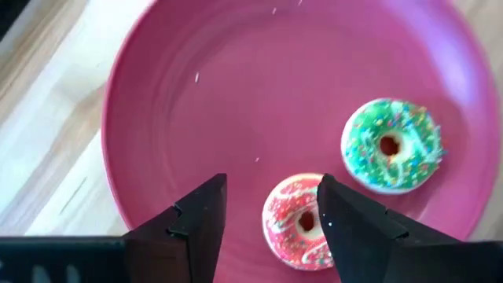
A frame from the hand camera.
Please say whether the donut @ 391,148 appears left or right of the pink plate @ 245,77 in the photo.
right

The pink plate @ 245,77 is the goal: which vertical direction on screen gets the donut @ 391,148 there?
up

